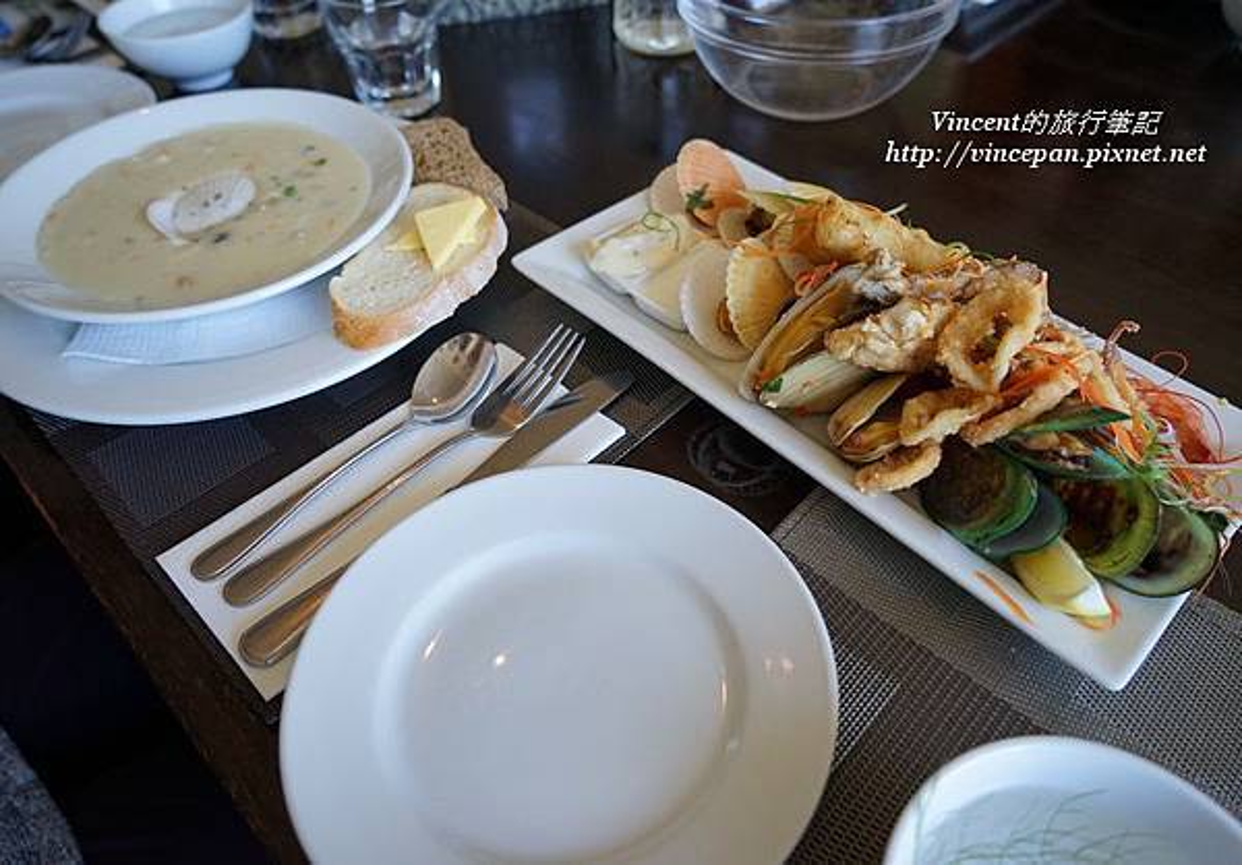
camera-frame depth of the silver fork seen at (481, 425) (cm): 52.6
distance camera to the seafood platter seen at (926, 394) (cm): 47.4
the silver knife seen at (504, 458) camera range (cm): 50.9
